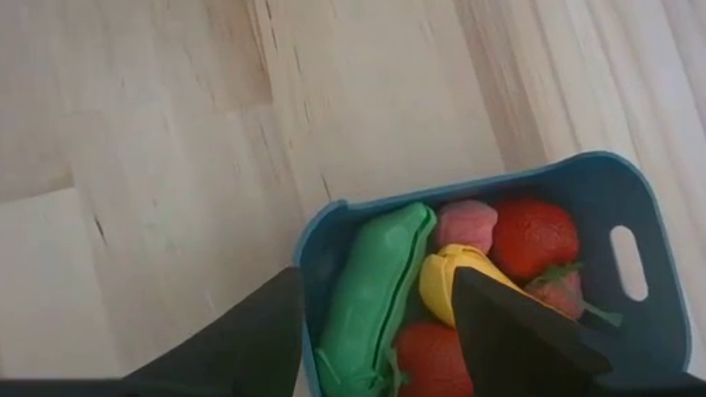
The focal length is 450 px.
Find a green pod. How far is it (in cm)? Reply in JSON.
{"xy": [378, 278], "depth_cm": 17.7}
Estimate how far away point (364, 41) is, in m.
0.227
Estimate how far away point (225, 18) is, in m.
0.212
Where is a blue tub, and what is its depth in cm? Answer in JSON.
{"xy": [591, 183], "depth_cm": 19.3}
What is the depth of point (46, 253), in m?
0.181
